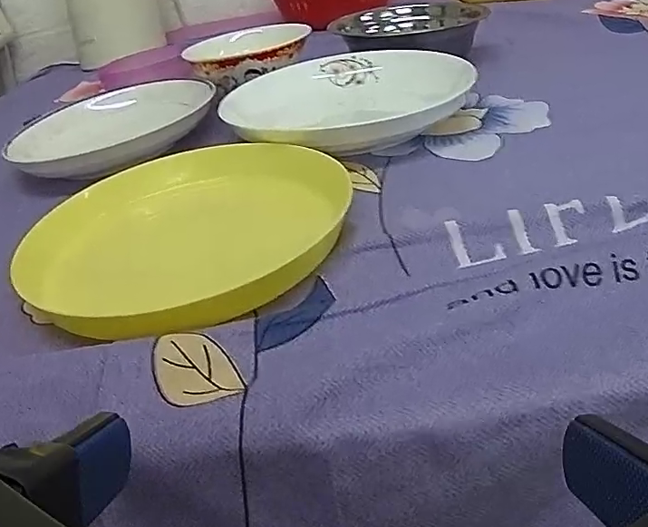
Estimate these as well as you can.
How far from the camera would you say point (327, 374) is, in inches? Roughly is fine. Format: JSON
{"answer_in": 9}
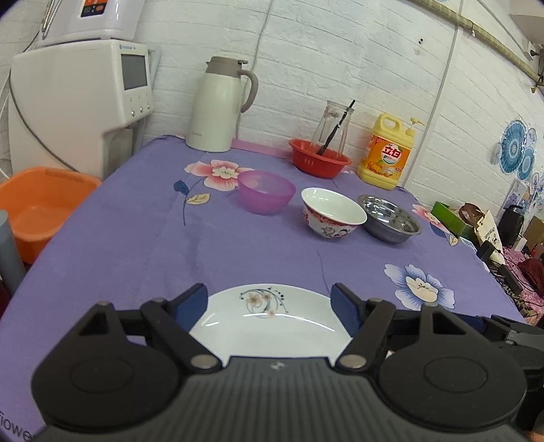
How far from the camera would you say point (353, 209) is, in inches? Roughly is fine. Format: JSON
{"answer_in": 17}
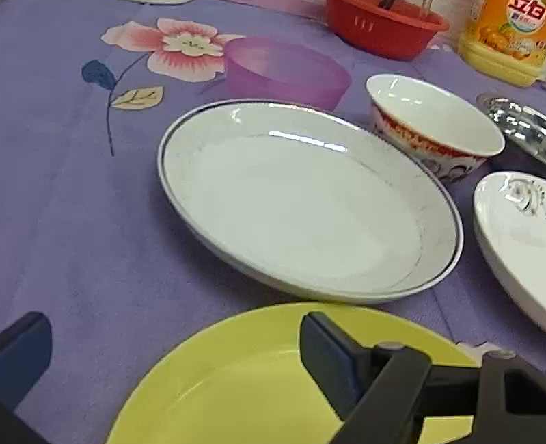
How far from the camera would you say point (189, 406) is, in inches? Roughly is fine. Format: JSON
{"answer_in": 7}
